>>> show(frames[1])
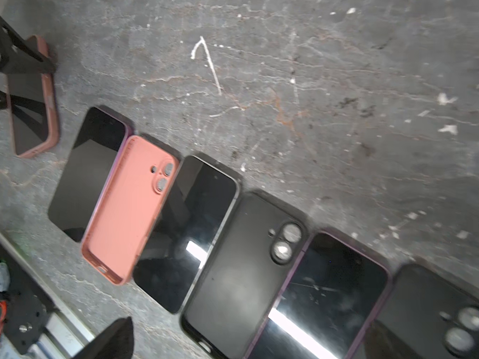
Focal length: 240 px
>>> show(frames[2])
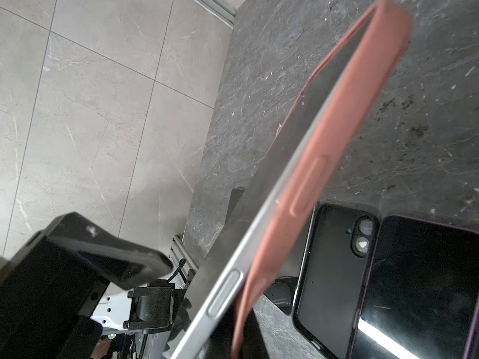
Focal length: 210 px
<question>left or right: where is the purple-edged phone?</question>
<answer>right</answer>
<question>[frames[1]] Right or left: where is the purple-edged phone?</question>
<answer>right</answer>
